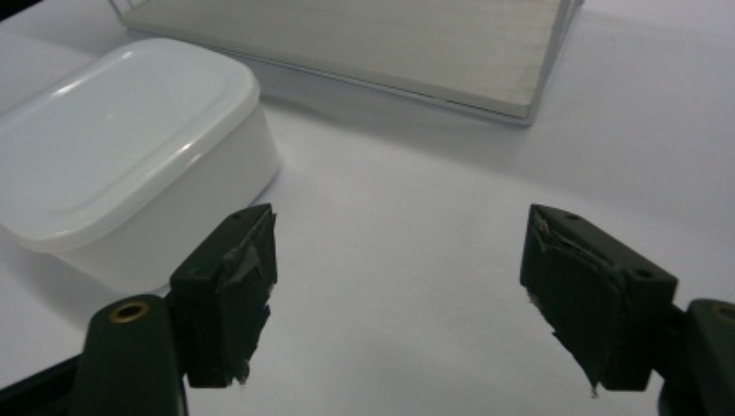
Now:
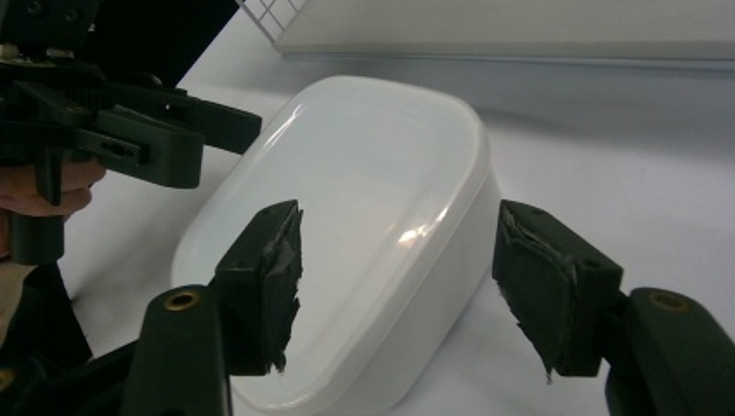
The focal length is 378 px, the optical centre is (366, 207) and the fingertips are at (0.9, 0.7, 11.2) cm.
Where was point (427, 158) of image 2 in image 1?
[209, 97]
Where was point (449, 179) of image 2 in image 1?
[220, 109]
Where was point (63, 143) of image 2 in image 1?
out of view
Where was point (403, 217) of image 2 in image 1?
[180, 130]
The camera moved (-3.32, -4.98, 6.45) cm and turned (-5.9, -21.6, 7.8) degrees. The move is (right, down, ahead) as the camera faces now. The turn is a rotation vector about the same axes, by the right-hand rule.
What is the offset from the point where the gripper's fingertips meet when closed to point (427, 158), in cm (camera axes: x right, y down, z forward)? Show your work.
Match in image 1: (209, 97)
Lens distortion: small
With the camera's turn undone = (209, 97) rotated by (5.9, 21.6, -7.8) degrees = (342, 77)
Shift in x = 342 - 427 = -85 px
Pixels from centre = 342 - 366 = -24 px
Depth = (focal length * move right - pixels from centre * move ahead) / shift = (378 * (-3.32) - (-24) * 6.45) / (-85) = (-1254.96 - (-154.8)) / (-85) = -1100.16 / (-85) = 12.9 cm
Right of the camera = (x - centre x) * depth / focal length = (427 - 366) * 12.9 / 378 = 2.1 cm
Down from the camera = (y - centre y) * depth / focal length = (158 - 207) * 12.9 / 378 = -1.7 cm
From the fingertips = (right, down, depth) - fingertips = (2.1, -1.7, 12.9) - (0.9, 0.7, 11.2) = (1.2, -2.4, 1.7) cm
Between the fingers? no
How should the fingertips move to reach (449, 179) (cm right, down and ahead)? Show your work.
Match in image 1: (220, 109)
Lens distortion: small
With the camera's turn undone = (220, 109) rotated by (5.9, 21.6, -7.8) degrees = (353, 86)
Shift in x = 353 - 449 = -96 px
Pixels from centre = 353 - 366 = -13 px
Depth = (focal length * move right - pixels from centre * move ahead) / shift = (378 * (-3.32) - (-13) * 6.45) / (-96) = (-1254.96 - (-83.85)) / (-96) = -1171.11 / (-96) = 12.2 cm
Right of the camera = (x - centre x) * depth / focal length = (449 - 366) * 12.2 / 378 = 2.7 cm
Down from the camera = (y - centre y) * depth / focal length = (179 - 207) * 12.2 / 378 = -0.9 cm
From the fingertips = (right, down, depth) - fingertips = (2.7, -0.9, 12.2) - (0.9, 0.7, 11.2) = (1.8, -1.6, 1.0) cm
Between the fingers? maybe
